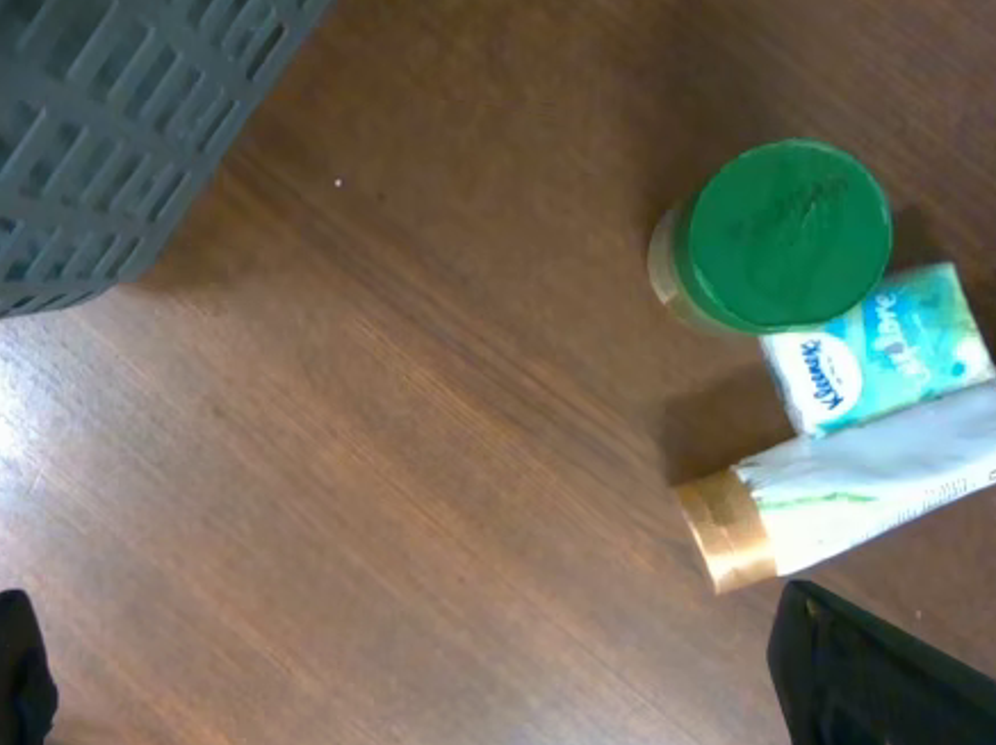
Input: To close the horizontal gap between the green-lidded jar and the gripper by moving only the gripper, should it be shifted left or right?
Output: right
Input: After mirroring the image left-to-right, on which side of the gripper, left or right, would the green-lidded jar sit?
Output: left
Input: If the camera pans right, will the teal pouch drift toward the middle of the frame?
Output: yes
Input: Relative to the teal pouch, is the camera's pointing error a rightward one?
Output: no
